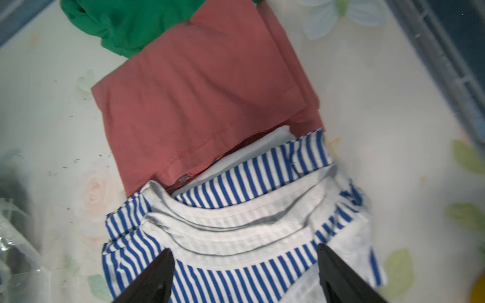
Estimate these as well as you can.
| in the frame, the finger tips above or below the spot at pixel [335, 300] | above |
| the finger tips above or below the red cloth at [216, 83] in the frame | below |
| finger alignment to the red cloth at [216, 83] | left: 1.3 inches and up: 2.7 inches |
